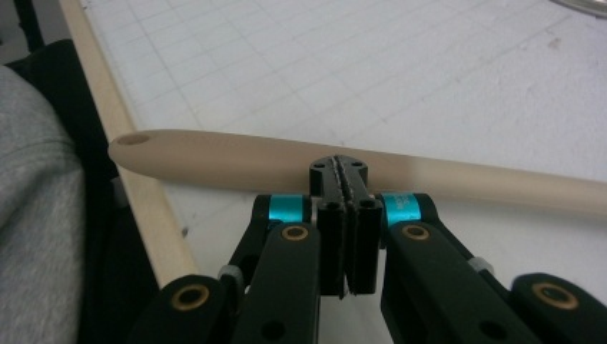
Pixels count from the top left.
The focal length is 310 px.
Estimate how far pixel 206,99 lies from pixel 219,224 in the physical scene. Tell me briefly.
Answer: The segment joining pixel 219,224 and pixel 206,99 has a length of 7.1 cm.
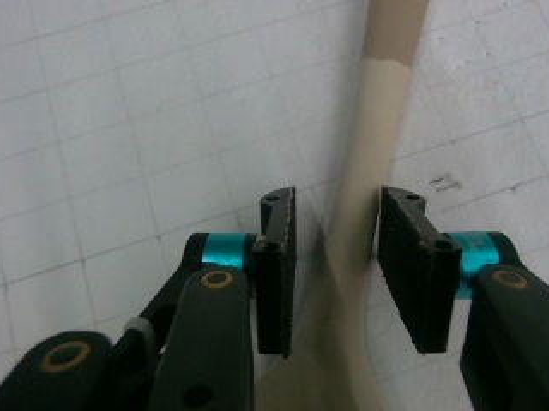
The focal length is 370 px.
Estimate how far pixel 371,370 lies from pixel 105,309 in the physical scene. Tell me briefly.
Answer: The segment joining pixel 105,309 and pixel 371,370 has a length of 7.7 cm.
